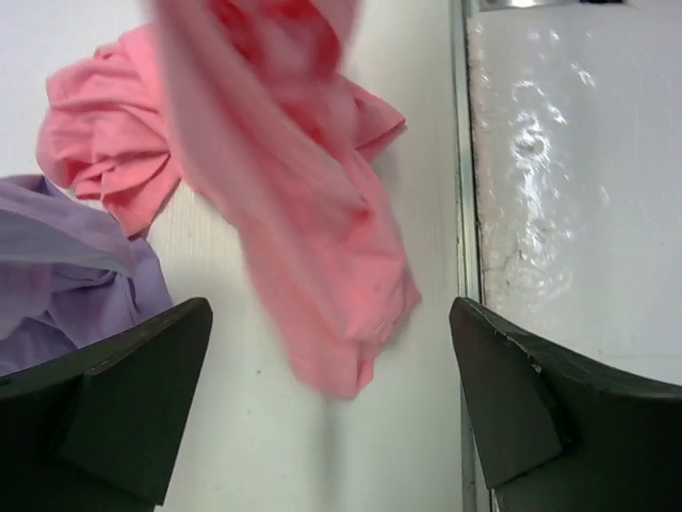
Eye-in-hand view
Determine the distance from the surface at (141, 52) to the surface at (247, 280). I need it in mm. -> 198 millimeters
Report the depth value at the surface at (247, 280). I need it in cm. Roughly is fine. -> 33 centimeters
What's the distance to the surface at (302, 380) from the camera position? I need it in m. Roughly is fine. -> 0.32 meters
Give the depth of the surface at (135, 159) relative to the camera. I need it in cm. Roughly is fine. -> 34 centimeters
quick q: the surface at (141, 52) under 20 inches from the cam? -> Yes
